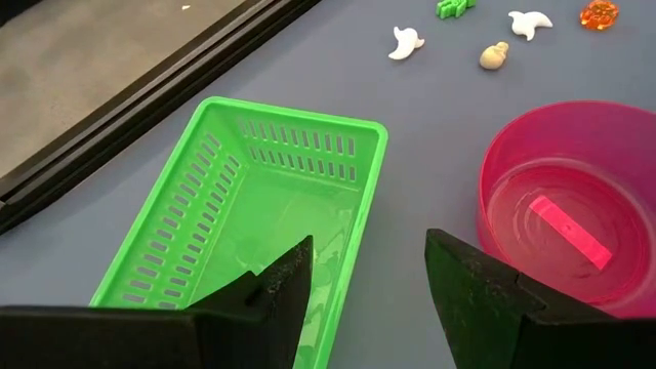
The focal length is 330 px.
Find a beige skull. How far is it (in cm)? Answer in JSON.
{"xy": [495, 54], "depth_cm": 24.2}
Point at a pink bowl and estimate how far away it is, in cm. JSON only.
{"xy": [574, 195], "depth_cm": 20.0}
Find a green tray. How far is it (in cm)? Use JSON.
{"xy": [256, 205], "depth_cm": 22.6}
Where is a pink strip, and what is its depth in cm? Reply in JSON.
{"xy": [569, 235], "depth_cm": 19.0}
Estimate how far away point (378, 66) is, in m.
0.267
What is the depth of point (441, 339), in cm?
18.0
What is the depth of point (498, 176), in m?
0.202
